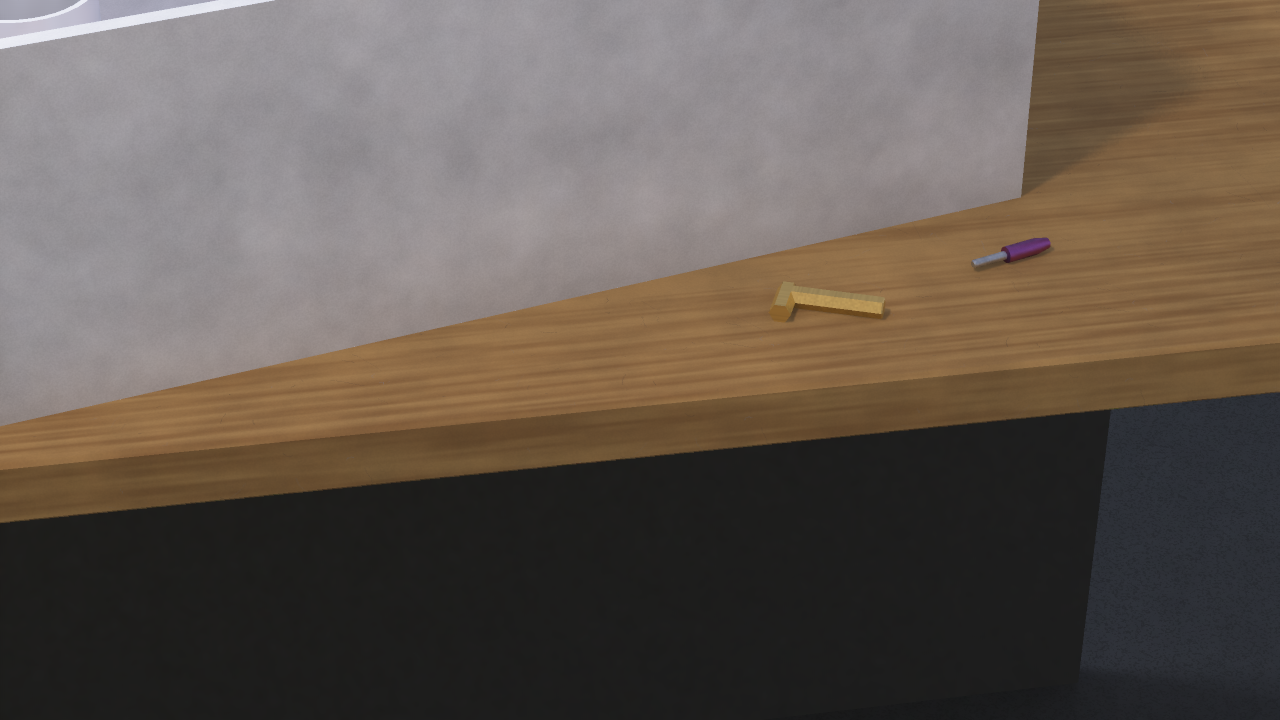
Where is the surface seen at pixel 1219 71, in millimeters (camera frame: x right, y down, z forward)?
(298, -149, 1397)

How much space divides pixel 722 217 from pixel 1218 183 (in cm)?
25.3

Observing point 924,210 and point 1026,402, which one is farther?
point 924,210

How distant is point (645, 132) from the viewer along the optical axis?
118.1 cm

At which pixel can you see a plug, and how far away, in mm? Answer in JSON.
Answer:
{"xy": [1014, 252], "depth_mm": 1233}

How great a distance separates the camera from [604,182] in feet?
3.890

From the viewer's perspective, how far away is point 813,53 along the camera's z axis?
119.5cm

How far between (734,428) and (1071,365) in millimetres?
149

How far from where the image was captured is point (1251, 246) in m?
1.251

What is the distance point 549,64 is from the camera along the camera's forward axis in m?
1.143

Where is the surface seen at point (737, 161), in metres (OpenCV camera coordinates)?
(0.043, -0.088, 1.209)

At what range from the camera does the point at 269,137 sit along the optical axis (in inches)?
43.57

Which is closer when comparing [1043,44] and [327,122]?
[327,122]

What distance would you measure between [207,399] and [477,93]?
172 millimetres

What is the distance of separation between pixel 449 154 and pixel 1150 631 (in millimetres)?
1271

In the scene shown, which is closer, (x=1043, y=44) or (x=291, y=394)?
(x=291, y=394)

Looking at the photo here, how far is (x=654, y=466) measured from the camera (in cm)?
201.6

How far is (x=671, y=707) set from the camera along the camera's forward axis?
7.048ft
